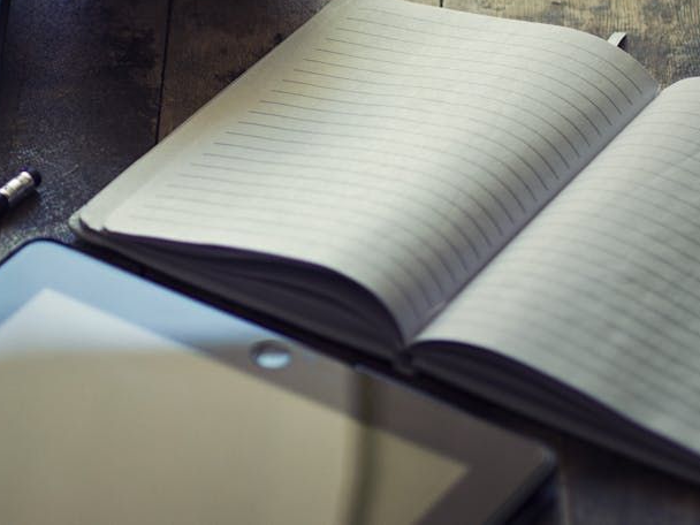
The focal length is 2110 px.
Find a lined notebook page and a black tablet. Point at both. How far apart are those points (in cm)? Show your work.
Lined notebook page: at (382, 145), depth ~ 69.3 cm
Black tablet: at (124, 421), depth ~ 62.4 cm
Offset in the image plane ~ 11.8 cm
Depth offset = 69.3 - 62.4 = 6.9 cm
Total distance = sqrt(offset in the image plane**2 + depth offset**2) = sqrt(11.8**2 + 6.9**2) = 13.7 cm
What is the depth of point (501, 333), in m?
0.62
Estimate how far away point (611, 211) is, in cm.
66.1
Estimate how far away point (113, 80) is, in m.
0.77
